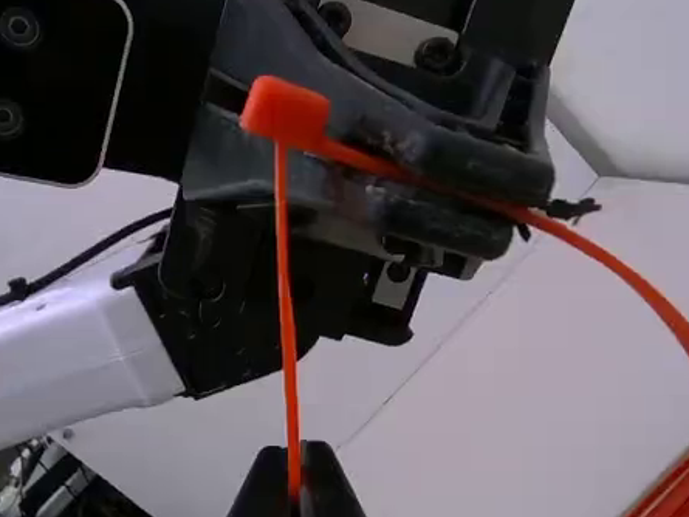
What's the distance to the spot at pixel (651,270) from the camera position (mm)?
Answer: Its depth is about 664 mm.
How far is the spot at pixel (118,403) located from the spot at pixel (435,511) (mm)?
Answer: Around 485 mm, point to point.
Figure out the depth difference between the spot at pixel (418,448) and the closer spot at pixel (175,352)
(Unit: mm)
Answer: 510 mm more distance.
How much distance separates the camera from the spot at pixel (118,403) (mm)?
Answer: I'd say 230 mm.
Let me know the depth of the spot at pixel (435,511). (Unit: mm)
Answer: I'd say 632 mm.
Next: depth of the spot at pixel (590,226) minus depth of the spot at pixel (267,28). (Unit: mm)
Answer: Estimated 710 mm.
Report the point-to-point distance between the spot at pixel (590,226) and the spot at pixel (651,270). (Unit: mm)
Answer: Around 154 mm.
